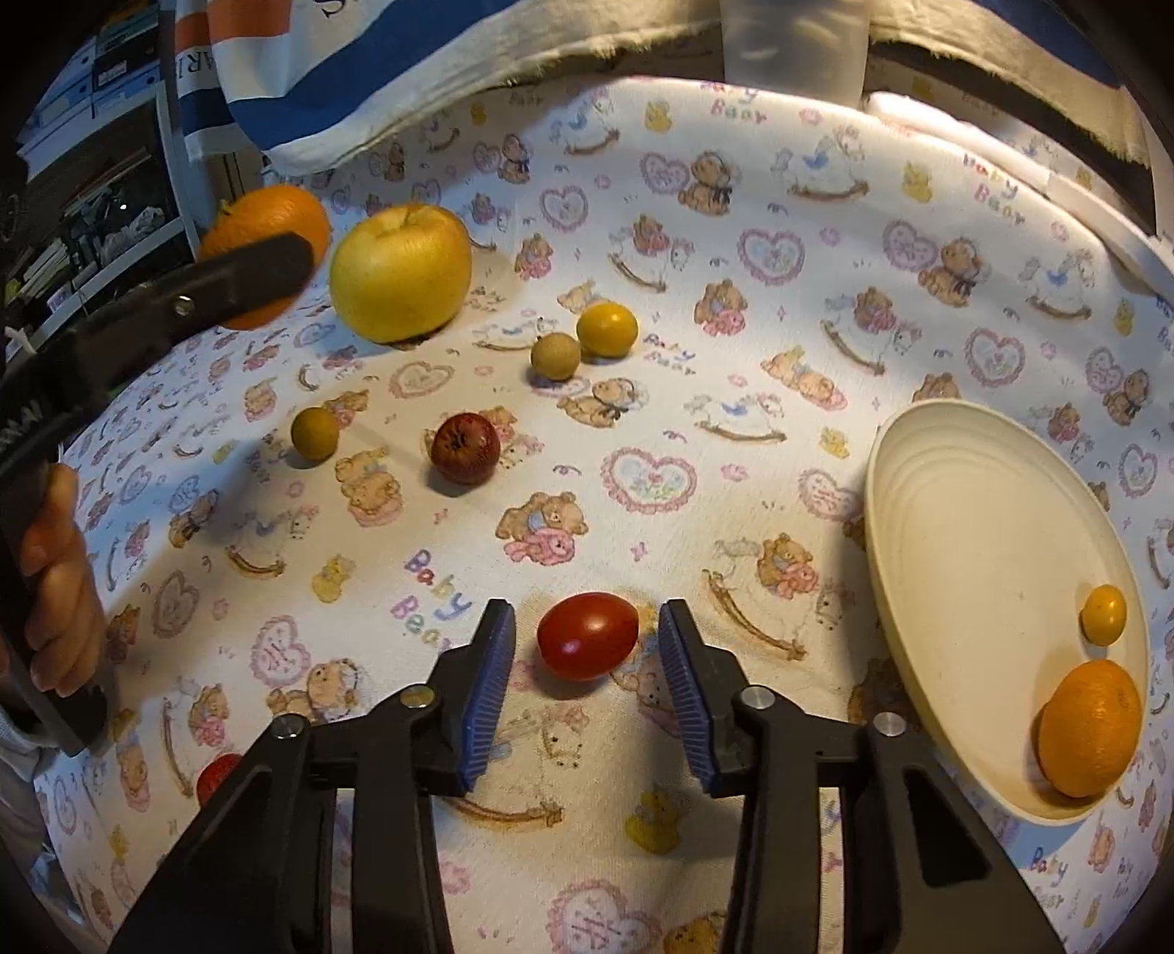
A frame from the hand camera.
[request] To bring the red cherry tomato at 588,635 horizontally closer to the yellow apple, is moving it rightward in the image the wrong way?
[reply] yes
[request] Seen from the camera, in which direction would pushing the yellow apple sideways first bring it nearer to the small yellow round fruit at 607,331: right or left?
[reply] right
[request] Splitting the photo down the middle, which half would be wrong to throw away if the part of the cream plate at 954,514 is needed, left or right?
[reply] right
